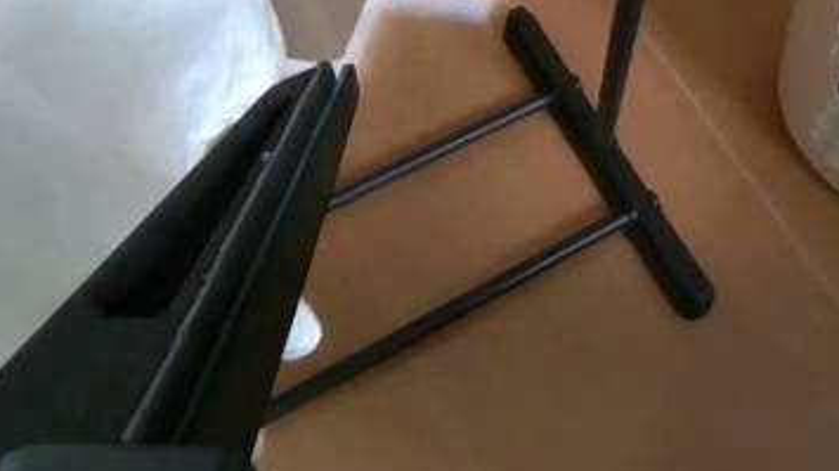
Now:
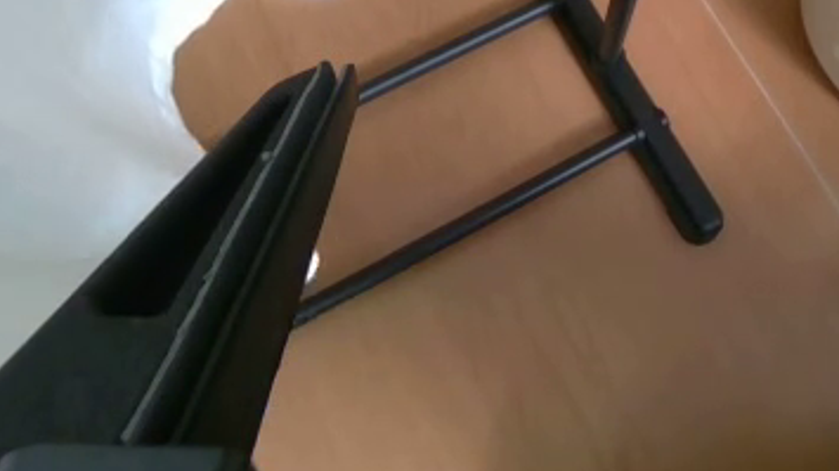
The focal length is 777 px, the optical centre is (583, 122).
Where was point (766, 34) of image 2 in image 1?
[748, 123]
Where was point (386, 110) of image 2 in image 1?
[396, 194]
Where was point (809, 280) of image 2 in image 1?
[799, 352]
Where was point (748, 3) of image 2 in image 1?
[729, 95]
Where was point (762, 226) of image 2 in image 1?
[751, 300]
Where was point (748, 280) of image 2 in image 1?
[740, 353]
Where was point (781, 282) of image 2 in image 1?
[772, 355]
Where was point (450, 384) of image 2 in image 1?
[452, 460]
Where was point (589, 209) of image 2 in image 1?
[586, 287]
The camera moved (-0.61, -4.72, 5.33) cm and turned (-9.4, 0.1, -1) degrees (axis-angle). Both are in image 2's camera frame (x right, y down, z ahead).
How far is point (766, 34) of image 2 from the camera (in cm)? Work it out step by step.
Match in image 1: (748, 123)
Lens distortion: small
Corrected for the turn = (748, 123) rotated by (9.4, -0.1, 1) degrees = (750, -3)
Disparity in y = -3 − 34 = -37 px
Pixels from centre = -3 − 122 = -125 px
Depth = (focal length × move down − pixels from centre × move ahead) ÷ disparity = (777 × (-4.72) − (-125) × 5.33) ÷ (-37) = (-3667.44 − (-666.25)) ÷ (-37) = -3001.19 ÷ (-37) = 81.1 cm
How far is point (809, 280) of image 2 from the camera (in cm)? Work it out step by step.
Match in image 1: (799, 352)
Lens distortion: small
Corrected for the turn = (799, 352) rotated by (9.4, -0.1, 1) degrees = (787, 222)
Disparity in y = 222 − 280 = -58 px
Pixels from centre = 222 − 122 = 100 px
Depth = (focal length × move down − pixels from centre × move ahead) ÷ disparity = (777 × (-4.72) − 100 × 5.33) ÷ (-58) = (-3667.44 − 533) ÷ (-58) = -4200.44 ÷ (-58) = 72.4 cm
